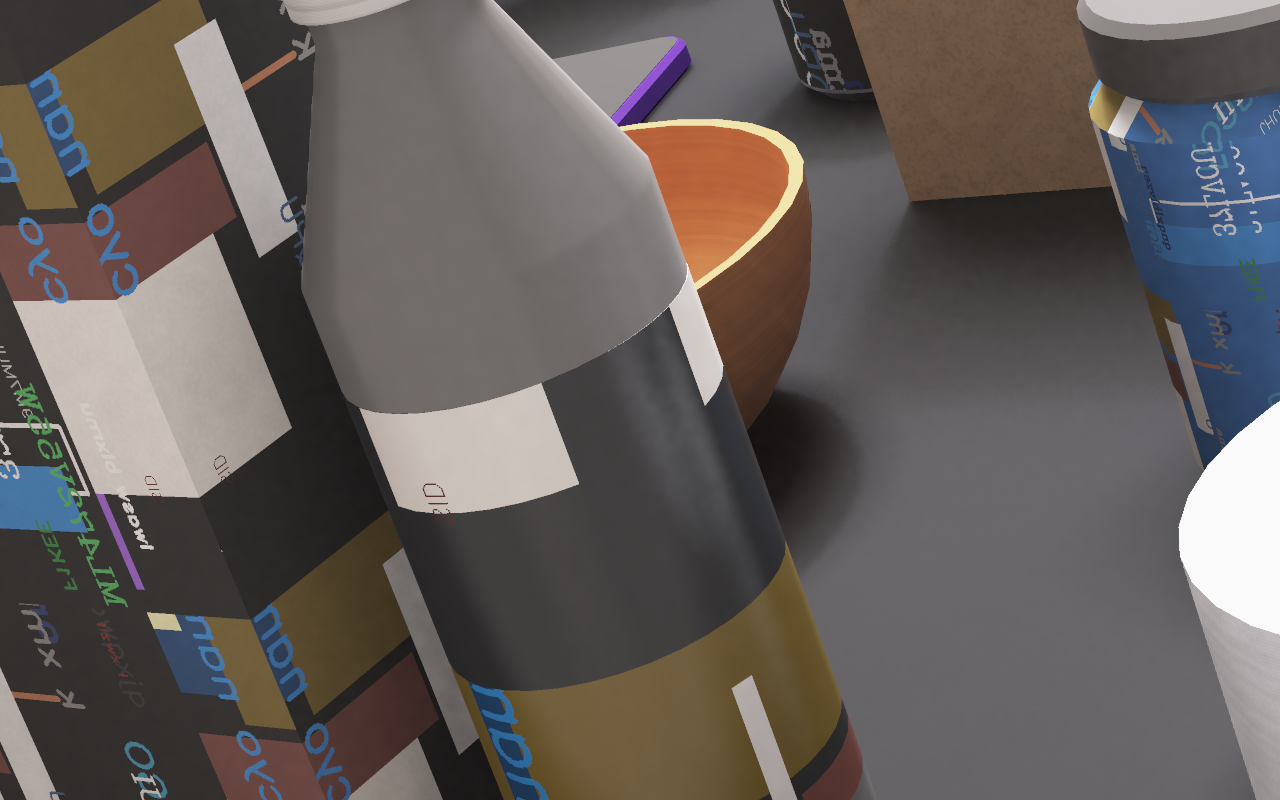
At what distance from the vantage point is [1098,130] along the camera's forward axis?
66.8cm

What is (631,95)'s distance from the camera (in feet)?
3.29

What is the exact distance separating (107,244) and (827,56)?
1.335ft

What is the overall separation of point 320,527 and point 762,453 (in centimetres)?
19.0

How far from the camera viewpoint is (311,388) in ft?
1.99

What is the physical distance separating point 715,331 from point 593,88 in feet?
0.98

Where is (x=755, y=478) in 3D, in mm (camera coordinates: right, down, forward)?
(18, 12, 593)

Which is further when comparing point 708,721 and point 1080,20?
point 1080,20

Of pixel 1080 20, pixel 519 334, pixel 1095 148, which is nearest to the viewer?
pixel 519 334

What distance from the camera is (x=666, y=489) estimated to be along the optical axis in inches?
22.61

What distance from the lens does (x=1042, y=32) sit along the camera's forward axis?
0.84 meters

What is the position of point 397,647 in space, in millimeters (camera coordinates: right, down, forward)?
(-40, 40, 621)

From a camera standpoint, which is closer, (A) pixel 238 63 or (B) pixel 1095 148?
(A) pixel 238 63

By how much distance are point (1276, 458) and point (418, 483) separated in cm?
13.3

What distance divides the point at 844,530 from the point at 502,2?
0.45 meters

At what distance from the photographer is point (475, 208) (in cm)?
55.7

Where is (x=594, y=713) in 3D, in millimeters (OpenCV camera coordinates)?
(-7, 48, 583)

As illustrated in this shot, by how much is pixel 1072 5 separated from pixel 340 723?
297 millimetres

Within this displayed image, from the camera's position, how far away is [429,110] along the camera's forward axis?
1.828 feet

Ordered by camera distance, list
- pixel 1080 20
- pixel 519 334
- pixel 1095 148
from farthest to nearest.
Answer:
pixel 1095 148, pixel 1080 20, pixel 519 334

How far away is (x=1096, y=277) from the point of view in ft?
2.65

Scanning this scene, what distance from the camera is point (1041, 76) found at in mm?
848
